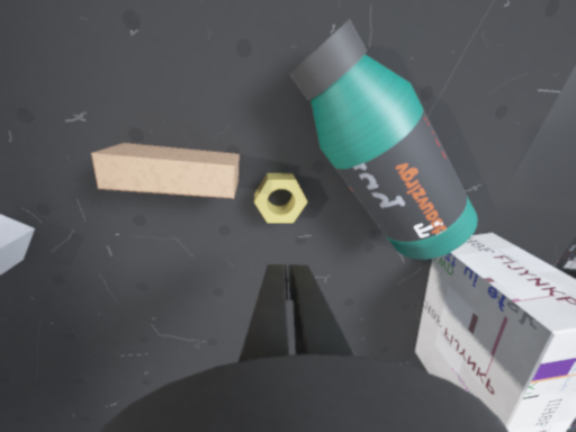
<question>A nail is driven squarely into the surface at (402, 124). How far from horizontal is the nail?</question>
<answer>Around 76°</answer>
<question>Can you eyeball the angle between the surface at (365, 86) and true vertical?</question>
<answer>Around 64°</answer>
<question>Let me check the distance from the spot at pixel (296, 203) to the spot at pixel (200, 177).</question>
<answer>Around 5.3cm</answer>
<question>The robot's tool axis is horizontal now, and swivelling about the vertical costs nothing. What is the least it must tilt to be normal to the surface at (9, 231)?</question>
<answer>Around 0°</answer>
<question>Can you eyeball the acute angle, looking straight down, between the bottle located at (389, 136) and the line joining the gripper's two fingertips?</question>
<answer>Around 49°</answer>
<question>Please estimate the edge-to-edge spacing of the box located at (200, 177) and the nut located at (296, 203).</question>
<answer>Around 1.2cm</answer>
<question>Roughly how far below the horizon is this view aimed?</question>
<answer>Around 65°</answer>
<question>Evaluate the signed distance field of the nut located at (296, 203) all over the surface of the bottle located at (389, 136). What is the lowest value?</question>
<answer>Around 2.1cm</answer>
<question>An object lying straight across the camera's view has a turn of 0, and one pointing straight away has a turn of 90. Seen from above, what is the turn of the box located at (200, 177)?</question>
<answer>Around 7°</answer>
